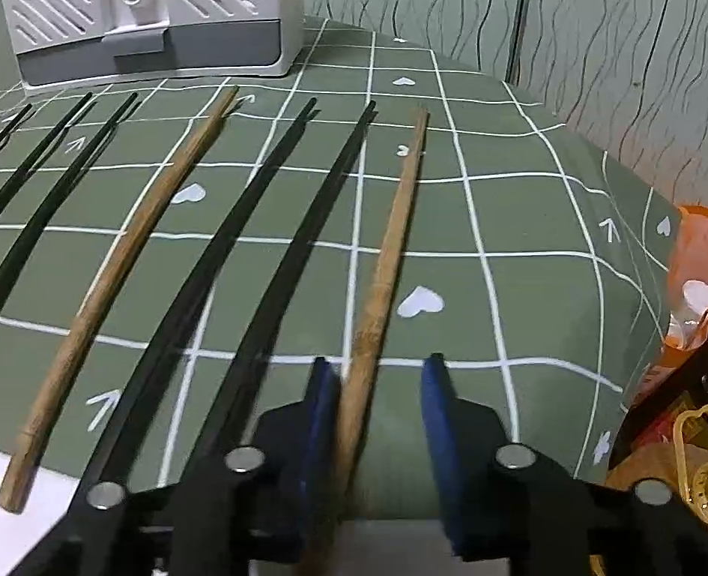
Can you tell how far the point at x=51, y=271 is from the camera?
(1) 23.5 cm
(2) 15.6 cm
2

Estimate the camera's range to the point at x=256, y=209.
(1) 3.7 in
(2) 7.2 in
2

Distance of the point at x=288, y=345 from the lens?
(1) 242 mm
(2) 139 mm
2

